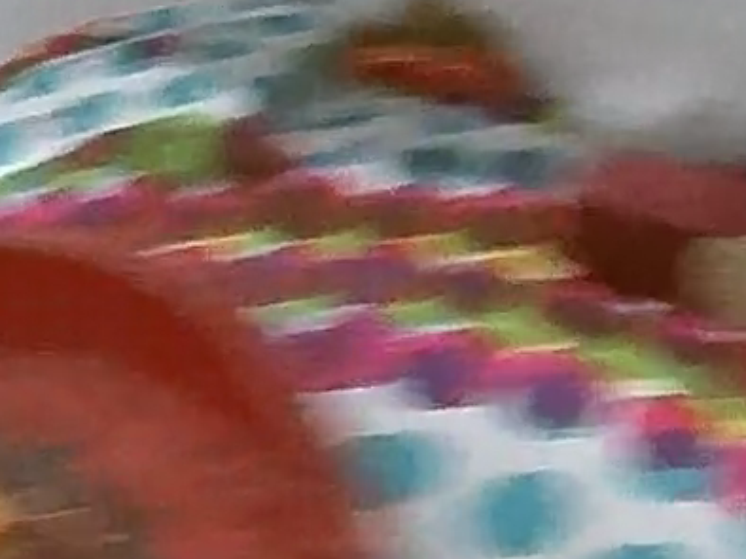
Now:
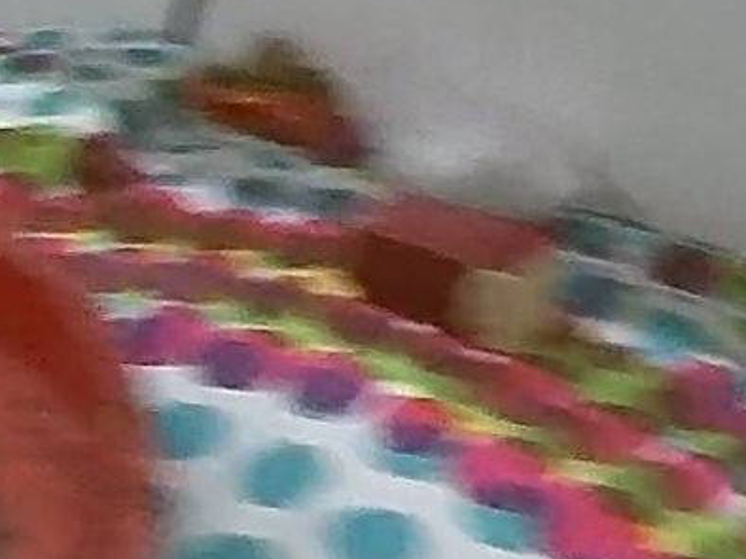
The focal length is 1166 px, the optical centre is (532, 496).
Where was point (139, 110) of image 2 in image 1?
[282, 86]
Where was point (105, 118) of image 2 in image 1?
[244, 100]
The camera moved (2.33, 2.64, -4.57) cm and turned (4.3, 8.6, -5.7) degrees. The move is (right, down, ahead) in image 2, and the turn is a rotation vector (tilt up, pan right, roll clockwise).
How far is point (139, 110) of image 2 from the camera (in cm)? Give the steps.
Match in image 1: (282, 86)
Lens distortion: too large to triangulate
Estimated depth ≈ 43.1 cm
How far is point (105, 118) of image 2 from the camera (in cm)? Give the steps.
Match in image 1: (244, 100)
Lens distortion: too large to triangulate
Estimated depth ≈ 41.5 cm
